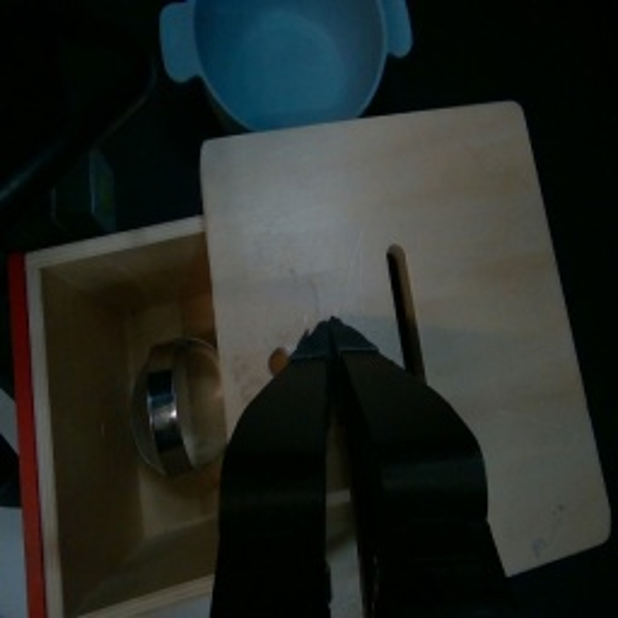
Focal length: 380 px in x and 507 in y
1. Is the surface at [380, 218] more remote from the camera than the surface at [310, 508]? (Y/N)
Y
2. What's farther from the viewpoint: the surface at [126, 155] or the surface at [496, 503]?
the surface at [126, 155]
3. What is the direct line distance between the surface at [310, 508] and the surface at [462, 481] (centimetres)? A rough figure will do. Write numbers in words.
three centimetres
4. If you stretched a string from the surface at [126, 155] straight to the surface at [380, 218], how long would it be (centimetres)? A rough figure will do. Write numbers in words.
nineteen centimetres
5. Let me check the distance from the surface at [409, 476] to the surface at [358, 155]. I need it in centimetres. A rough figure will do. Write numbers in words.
ten centimetres
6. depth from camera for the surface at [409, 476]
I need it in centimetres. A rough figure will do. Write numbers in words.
seven centimetres
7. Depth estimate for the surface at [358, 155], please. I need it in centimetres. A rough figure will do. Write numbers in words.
fifteen centimetres
